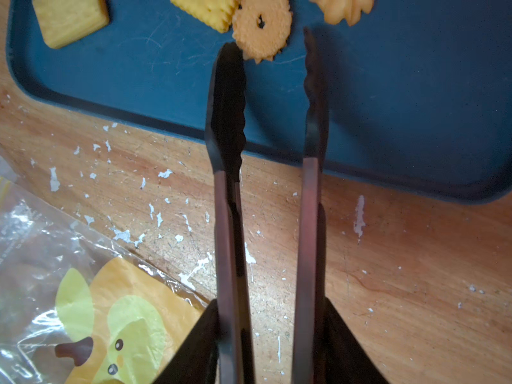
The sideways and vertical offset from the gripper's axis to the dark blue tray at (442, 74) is 11.6 cm right and 8.7 cm up.
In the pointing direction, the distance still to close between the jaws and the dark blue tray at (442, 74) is 10.1 cm.
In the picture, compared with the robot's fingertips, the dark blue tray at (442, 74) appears higher.
